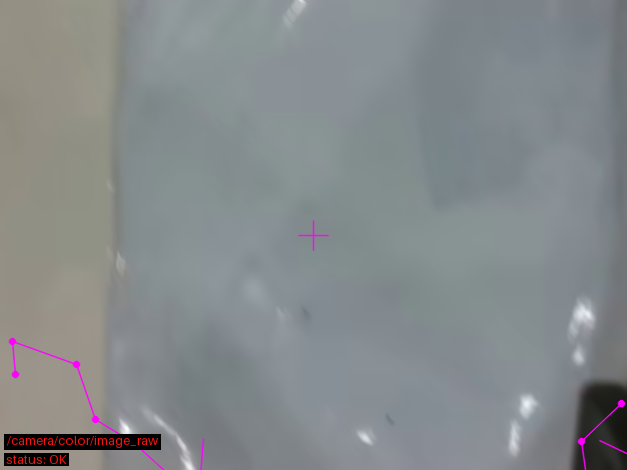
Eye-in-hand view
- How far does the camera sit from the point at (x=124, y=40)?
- ~31.8 cm.
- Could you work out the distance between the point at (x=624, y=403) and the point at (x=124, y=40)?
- ~24.3 cm.
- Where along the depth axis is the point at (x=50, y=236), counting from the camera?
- ~31.5 cm.
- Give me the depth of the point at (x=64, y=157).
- ~32.1 cm.
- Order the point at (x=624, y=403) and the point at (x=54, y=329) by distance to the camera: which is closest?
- The point at (x=624, y=403).
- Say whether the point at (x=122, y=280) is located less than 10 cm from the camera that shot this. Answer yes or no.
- No.
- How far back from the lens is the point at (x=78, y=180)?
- ~31.4 cm.
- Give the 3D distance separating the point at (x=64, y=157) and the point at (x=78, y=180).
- ~1.3 cm.
